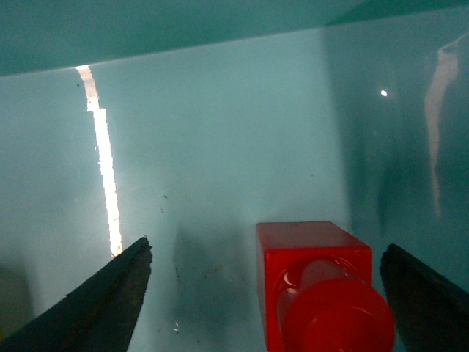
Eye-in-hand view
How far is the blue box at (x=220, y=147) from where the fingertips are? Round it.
4 cm

